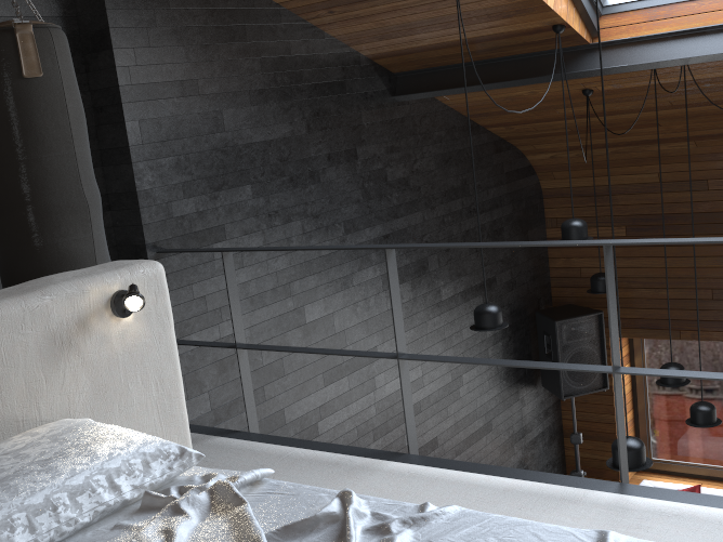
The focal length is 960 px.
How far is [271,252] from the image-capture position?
5505 mm

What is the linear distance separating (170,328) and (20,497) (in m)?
1.02

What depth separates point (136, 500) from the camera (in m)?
2.30

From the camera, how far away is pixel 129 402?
289 centimetres

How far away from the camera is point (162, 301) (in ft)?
9.85

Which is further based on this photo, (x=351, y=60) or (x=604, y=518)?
(x=351, y=60)

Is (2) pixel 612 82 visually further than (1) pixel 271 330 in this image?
Yes

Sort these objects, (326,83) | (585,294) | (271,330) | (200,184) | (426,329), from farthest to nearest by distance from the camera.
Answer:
(585,294), (426,329), (326,83), (271,330), (200,184)

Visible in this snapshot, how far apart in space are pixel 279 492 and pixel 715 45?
4.17m

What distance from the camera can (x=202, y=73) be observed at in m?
5.05

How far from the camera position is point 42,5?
4.47 metres

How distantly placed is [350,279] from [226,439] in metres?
1.83

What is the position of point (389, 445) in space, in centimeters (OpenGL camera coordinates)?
(19, -119, -652)

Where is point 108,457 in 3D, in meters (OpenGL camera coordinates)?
(-0.61, -0.45, -2.28)

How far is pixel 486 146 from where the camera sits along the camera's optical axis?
7.65m

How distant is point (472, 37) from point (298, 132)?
1.19 metres

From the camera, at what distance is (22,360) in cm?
259

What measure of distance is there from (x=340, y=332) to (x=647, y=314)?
3339 millimetres

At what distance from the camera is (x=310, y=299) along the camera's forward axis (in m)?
5.80

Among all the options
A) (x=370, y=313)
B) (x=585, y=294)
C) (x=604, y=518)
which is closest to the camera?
(x=604, y=518)

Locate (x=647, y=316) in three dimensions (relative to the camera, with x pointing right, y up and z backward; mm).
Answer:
(2416, -387, -8222)

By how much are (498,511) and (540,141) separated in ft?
16.0

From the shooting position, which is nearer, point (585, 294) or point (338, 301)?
point (338, 301)
